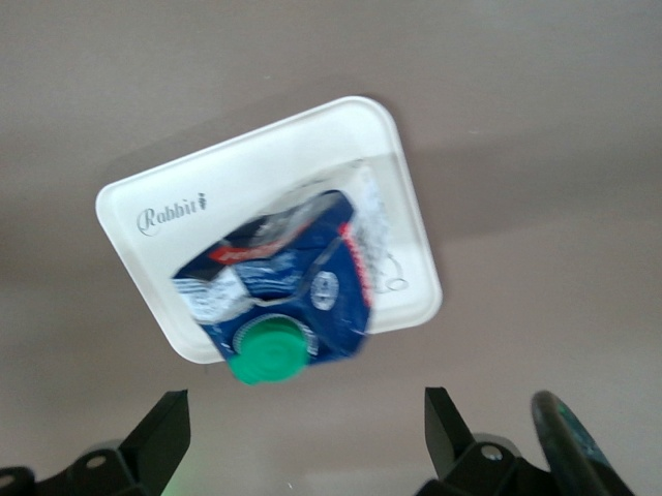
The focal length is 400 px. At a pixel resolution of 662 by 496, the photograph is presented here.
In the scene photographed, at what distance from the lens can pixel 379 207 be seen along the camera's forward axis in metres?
0.347

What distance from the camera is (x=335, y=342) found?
165 mm

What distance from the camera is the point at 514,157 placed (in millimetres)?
319

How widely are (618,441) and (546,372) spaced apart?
4.58 inches

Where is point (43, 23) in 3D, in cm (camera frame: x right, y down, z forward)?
(-24.7, -19.3, 33.8)

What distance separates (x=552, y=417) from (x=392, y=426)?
38.9 centimetres

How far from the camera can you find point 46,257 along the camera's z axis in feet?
1.431

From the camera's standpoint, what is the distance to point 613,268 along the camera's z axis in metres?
0.341

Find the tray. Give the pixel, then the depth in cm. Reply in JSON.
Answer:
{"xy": [259, 176], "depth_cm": 35.4}

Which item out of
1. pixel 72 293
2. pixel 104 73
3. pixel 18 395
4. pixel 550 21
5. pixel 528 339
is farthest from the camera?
pixel 18 395

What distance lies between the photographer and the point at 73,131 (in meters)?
0.373

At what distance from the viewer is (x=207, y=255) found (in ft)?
0.592

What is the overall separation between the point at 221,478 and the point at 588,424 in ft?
1.499

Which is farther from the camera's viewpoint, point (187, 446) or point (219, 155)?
point (219, 155)

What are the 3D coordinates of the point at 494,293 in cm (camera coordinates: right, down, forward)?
(15.0, 4.1, 37.1)

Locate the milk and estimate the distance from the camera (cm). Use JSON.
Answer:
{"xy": [279, 289], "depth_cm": 15.0}

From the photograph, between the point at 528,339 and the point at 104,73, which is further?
the point at 528,339

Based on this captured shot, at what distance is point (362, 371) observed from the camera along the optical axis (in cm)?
43.6

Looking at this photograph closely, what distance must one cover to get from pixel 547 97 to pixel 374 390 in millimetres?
328
